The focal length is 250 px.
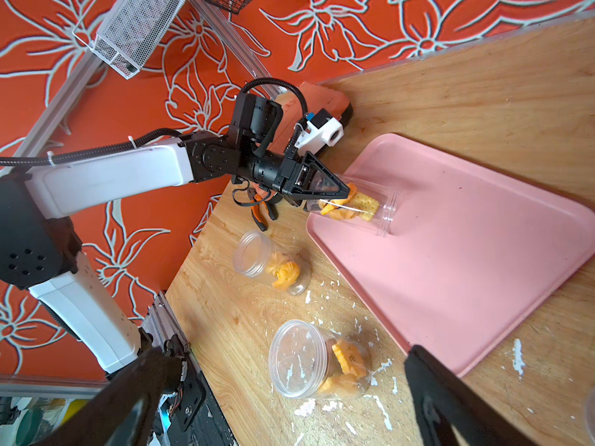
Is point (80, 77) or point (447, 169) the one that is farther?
point (80, 77)

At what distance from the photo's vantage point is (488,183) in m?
0.323

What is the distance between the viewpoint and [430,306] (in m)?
0.305

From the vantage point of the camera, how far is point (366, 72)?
1.955 feet

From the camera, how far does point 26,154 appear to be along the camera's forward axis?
505 millimetres

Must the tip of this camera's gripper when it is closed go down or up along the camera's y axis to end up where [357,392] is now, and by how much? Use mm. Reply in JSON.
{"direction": "down", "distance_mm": 136}

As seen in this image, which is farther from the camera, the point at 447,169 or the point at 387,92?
the point at 387,92

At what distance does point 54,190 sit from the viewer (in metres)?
0.284

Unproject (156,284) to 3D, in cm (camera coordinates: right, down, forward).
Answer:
(-43.8, 17.7, 75.7)

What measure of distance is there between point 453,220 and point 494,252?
5.6 cm

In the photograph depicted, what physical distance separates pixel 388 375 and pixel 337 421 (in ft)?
0.274

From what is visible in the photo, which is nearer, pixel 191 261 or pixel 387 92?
pixel 387 92

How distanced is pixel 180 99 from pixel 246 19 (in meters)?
0.275

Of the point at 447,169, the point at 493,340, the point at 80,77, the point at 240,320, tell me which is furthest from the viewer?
the point at 80,77

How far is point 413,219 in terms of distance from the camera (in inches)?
14.21

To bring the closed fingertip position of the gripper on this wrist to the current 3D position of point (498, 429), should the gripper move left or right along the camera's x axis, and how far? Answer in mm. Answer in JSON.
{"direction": "right", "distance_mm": 52}

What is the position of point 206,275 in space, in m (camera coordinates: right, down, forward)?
(-0.237, 0.127, 0.636)

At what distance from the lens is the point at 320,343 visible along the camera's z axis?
24.5cm

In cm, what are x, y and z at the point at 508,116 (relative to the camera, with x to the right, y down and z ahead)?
(28.0, -13.2, 34.5)

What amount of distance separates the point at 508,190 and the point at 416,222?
104 mm

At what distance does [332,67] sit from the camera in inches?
25.91

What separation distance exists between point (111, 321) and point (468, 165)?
0.566 meters

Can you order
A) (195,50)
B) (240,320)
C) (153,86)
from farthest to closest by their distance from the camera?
(195,50), (153,86), (240,320)

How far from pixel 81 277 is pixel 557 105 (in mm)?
654

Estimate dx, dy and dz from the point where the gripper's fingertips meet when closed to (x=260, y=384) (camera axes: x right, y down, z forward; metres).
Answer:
(-0.057, 0.192, 0.305)

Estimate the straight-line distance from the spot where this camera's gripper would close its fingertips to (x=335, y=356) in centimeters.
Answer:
21.1

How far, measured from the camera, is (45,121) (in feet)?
1.676
